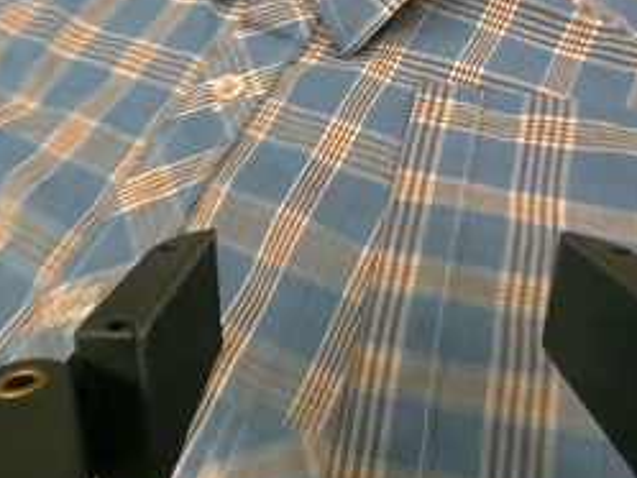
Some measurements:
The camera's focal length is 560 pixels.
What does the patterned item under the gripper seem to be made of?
It seems to be made of woven fabric.

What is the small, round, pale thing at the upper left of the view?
A shirt button

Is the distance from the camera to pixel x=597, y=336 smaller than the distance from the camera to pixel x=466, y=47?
yes

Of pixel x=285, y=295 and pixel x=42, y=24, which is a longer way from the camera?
pixel x=42, y=24

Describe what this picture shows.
A blue plaid button-up shirt with grey, white and tan stripes is seen close up between the dark jaws of a gripper.

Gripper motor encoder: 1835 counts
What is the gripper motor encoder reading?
The gripper motor encoder reads 1835 counts.

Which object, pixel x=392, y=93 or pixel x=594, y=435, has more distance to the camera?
pixel x=392, y=93

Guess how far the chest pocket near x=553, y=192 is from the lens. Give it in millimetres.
~198 millimetres

